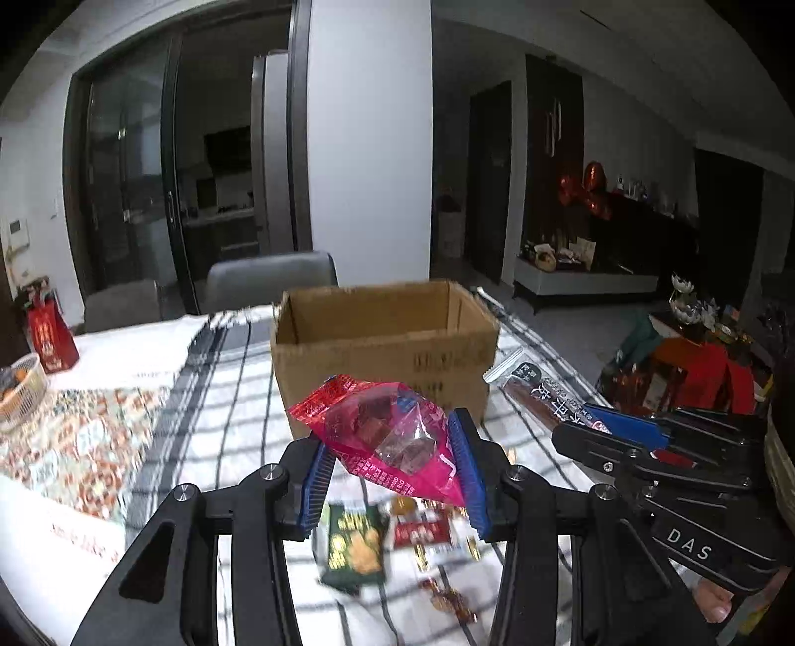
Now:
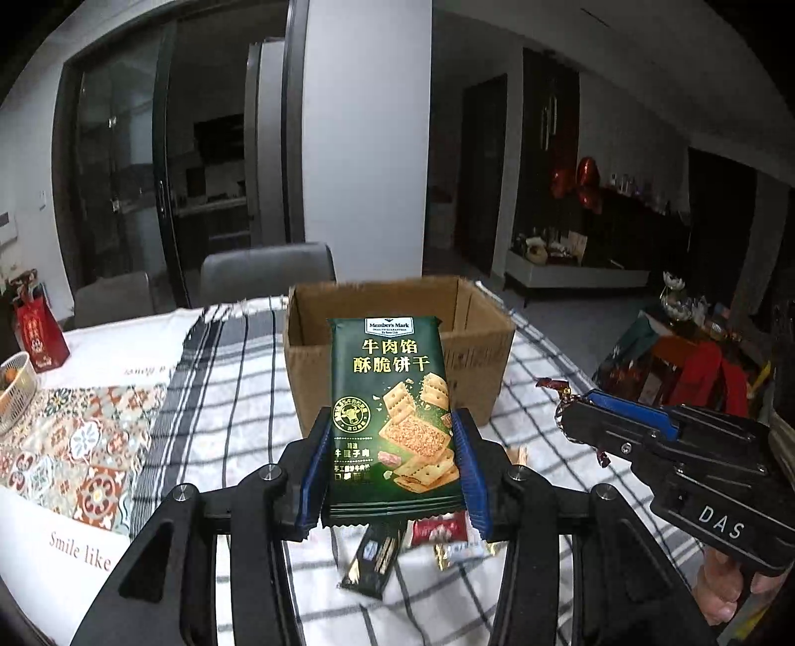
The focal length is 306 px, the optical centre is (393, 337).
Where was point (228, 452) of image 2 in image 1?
[223, 451]
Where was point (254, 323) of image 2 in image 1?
[257, 330]
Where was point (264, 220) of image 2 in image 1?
[272, 231]
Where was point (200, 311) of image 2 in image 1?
[205, 318]
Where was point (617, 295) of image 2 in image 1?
[627, 301]
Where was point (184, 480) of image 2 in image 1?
[182, 476]
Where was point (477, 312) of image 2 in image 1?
[467, 315]
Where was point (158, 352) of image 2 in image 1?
[164, 356]
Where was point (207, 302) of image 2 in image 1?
[213, 309]
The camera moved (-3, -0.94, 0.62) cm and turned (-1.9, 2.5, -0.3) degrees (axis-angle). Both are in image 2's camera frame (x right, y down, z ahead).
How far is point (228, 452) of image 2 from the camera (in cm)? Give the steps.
Match in image 1: (223, 451)
Lens distortion: too large to triangulate
Depth ≈ 32.6 cm
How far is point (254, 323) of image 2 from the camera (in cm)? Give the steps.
Match in image 1: (257, 330)
Lens distortion: too large to triangulate
Depth ≈ 60.3 cm
